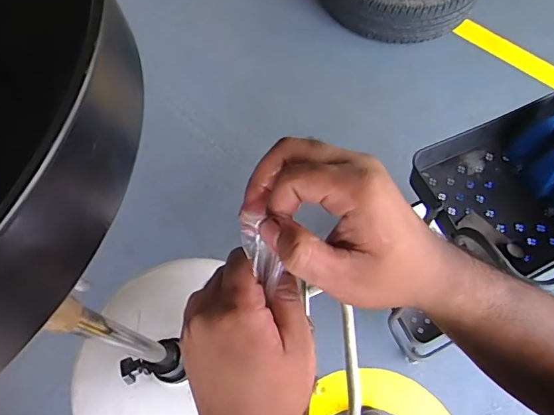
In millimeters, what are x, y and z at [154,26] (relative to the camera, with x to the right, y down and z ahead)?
(-480, -714, 1901)

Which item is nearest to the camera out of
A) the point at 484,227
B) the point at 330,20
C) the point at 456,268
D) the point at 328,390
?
the point at 456,268

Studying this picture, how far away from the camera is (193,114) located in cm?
179.9

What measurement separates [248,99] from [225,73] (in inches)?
5.25

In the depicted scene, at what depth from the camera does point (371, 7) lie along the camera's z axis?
5.779ft

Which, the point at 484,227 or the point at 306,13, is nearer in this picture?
the point at 484,227

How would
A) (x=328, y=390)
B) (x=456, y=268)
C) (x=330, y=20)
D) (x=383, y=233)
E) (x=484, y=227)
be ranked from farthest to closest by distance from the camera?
(x=330, y=20) > (x=328, y=390) > (x=484, y=227) > (x=456, y=268) > (x=383, y=233)

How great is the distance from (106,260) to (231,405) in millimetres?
1333

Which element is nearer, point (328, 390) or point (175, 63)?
point (328, 390)

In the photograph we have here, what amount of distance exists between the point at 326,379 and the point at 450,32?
4.698 feet

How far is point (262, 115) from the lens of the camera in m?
1.825

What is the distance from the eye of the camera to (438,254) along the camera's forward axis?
0.929ft

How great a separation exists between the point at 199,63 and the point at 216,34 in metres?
0.218

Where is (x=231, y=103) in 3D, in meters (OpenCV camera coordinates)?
(-0.171, -0.399, 1.831)

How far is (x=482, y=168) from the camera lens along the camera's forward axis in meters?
0.915

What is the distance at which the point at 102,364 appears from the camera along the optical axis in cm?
75.3

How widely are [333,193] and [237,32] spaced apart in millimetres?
1906

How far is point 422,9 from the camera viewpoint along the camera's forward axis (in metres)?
1.742

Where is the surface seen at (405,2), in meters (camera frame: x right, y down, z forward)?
(0.477, -0.763, 1.722)

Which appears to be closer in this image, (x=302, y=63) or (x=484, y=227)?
(x=484, y=227)

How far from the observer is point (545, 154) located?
0.828 metres

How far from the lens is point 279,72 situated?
1875 mm

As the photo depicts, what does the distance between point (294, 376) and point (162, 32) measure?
72.07 inches
